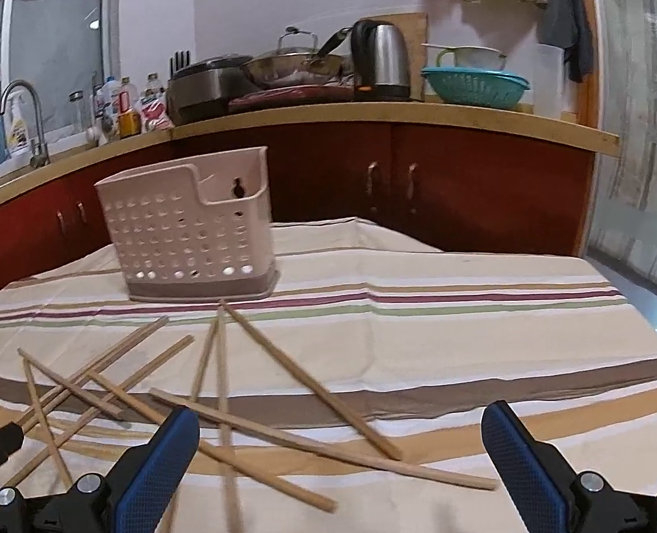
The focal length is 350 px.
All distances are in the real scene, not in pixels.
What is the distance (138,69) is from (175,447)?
1.752 meters

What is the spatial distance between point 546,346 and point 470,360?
79mm

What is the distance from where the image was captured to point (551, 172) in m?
0.494

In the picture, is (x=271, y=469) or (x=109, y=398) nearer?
(x=271, y=469)

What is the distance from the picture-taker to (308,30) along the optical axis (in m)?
1.164

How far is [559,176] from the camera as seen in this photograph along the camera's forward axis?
1.603 feet

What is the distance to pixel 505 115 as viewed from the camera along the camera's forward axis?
48.9 centimetres

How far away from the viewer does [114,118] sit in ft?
3.685

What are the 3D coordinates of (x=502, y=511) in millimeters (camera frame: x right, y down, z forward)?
(94, 128, 136)

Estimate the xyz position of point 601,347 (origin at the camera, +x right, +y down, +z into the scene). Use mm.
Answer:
(251, 66, 243)

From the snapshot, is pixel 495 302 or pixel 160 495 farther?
pixel 495 302

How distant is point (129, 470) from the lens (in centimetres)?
6.9

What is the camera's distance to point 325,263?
0.404 metres

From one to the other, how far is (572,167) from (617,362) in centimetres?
38.3

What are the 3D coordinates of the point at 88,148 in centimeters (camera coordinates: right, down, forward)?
(-98.0, -51.9, 113.4)

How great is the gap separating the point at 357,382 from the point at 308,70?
3.101 feet

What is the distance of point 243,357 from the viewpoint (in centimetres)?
27.0

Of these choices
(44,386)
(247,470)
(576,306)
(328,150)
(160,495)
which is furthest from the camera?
(328,150)

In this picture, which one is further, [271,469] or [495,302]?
[495,302]

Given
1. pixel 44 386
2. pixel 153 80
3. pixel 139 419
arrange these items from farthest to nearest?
pixel 153 80, pixel 44 386, pixel 139 419

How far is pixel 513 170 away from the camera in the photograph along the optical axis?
1.744 feet

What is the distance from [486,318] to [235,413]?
9.08 inches

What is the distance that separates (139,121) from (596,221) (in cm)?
178.9
